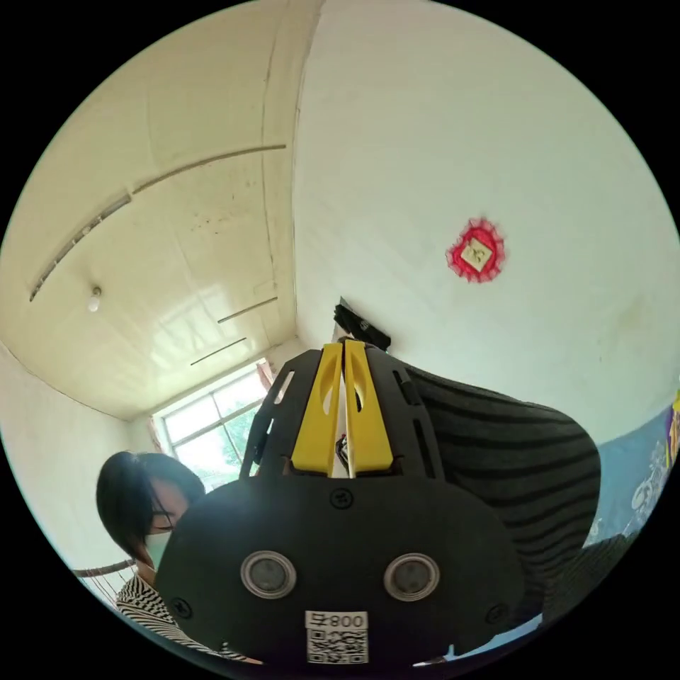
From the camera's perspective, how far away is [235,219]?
1.468m

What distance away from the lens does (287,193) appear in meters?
1.506

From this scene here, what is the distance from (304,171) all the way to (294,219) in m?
0.570

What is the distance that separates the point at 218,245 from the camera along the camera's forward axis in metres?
1.579

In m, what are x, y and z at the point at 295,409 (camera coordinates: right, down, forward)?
(-0.019, 0.025, 0.075)

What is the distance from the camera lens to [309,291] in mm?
2304

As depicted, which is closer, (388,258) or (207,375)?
(388,258)

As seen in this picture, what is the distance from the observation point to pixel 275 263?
7.135 ft

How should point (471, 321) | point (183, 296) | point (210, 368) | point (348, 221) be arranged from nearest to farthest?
point (471, 321)
point (348, 221)
point (183, 296)
point (210, 368)

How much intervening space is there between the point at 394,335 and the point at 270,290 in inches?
72.46

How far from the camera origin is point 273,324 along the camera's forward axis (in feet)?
10.343

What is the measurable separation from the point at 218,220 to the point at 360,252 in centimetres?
134.4

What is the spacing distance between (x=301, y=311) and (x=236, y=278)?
1089mm

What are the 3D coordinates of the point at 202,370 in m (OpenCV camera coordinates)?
(-2.596, 0.446, 3.099)

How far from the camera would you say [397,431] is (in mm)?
68

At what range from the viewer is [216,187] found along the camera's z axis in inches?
43.87

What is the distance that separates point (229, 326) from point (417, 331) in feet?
8.496

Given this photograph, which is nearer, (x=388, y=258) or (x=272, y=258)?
(x=388, y=258)

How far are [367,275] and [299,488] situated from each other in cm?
140.9

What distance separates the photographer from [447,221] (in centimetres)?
69.7

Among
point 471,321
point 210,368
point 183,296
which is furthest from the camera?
point 210,368

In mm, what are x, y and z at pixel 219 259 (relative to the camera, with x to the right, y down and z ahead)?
(-1286, -890, 1712)
